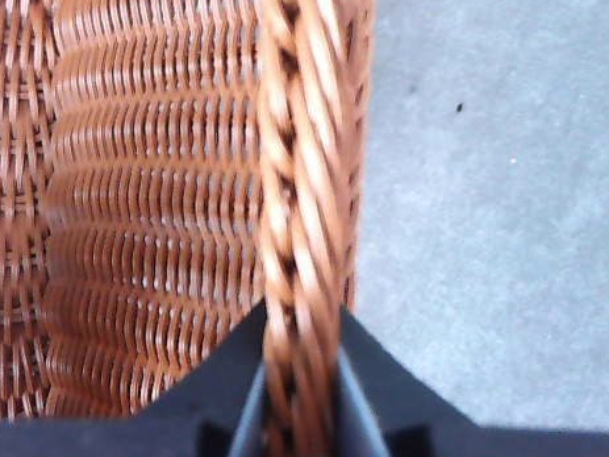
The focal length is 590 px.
farther object (the spot at x=212, y=427 | the spot at x=372, y=265) ... spot at x=372, y=265
viewer distance to the spot at x=167, y=318 (metres) ... 0.185
the spot at x=38, y=132 observed depth (metres) ... 0.232
estimated depth of the spot at x=334, y=138 (metres) ... 0.092
the spot at x=307, y=319 z-depth (metres) ... 0.093
